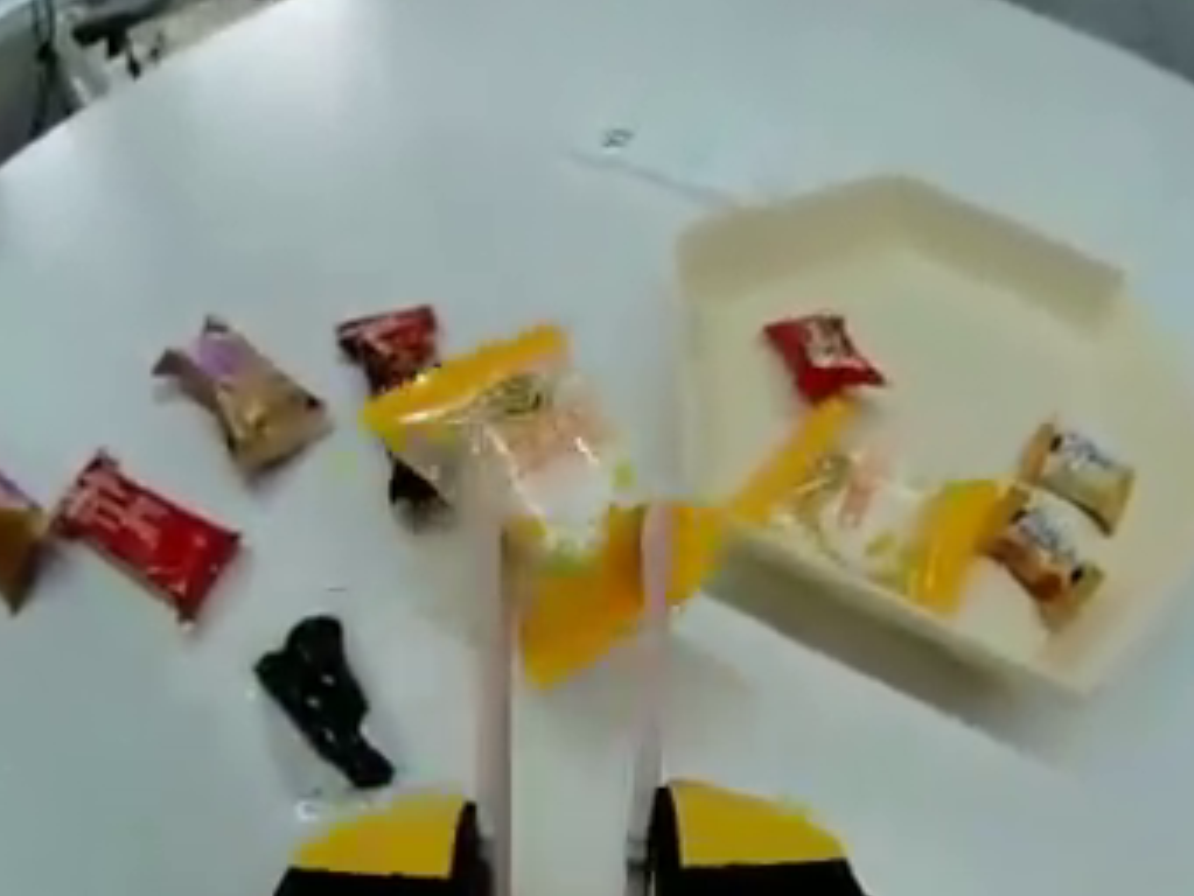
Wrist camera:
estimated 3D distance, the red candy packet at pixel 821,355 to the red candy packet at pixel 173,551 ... 8.4 in
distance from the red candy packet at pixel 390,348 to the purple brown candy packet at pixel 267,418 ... 1.9 in
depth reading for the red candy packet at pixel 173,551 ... 8.0 in
